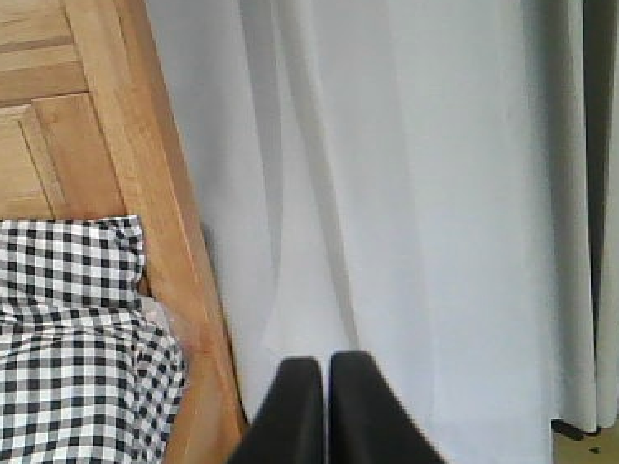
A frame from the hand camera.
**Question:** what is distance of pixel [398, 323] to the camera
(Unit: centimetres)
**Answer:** I'd say 102.3 cm.

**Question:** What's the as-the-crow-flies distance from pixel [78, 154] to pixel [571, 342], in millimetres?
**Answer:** Looks like 756 mm.

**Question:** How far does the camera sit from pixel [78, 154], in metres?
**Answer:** Roughly 0.887 m.

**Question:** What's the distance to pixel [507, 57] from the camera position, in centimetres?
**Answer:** Looks like 90.2 cm.

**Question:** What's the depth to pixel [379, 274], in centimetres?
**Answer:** The depth is 98.9 cm.

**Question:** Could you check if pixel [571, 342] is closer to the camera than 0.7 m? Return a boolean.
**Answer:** False

